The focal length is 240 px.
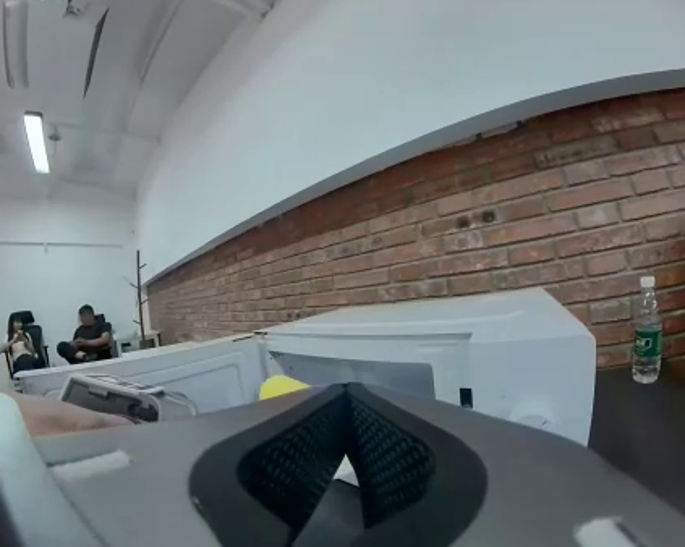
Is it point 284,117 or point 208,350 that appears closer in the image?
point 208,350

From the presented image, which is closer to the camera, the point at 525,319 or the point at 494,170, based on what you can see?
the point at 525,319

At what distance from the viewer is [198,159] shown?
149.0cm

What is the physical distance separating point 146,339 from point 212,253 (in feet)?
7.834

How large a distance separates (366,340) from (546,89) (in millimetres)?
662

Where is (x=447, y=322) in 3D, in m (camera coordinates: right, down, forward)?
(0.118, 0.056, 0.259)

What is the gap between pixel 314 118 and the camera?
797 millimetres

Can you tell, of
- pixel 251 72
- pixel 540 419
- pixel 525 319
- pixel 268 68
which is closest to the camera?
pixel 540 419

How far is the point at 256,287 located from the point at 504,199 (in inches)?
46.67

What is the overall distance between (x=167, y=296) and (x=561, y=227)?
3347 mm

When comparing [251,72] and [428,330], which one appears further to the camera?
[251,72]

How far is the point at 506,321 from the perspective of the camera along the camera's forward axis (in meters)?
0.208

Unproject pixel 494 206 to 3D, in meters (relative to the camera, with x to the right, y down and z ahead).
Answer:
(0.413, -0.182, 0.582)

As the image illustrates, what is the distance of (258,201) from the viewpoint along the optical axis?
101.9cm

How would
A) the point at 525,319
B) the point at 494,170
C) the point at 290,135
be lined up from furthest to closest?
the point at 290,135 → the point at 494,170 → the point at 525,319

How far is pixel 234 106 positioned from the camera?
1188 mm

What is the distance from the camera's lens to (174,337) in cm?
244.6

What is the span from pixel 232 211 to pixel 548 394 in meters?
1.314

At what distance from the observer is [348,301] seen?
35.54 inches

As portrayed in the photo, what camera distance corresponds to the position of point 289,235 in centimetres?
110.0

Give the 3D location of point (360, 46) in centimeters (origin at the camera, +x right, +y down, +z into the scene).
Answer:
(5.5, -79.0, 65.8)

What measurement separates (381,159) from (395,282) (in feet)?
1.273

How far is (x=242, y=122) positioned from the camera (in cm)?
111.6
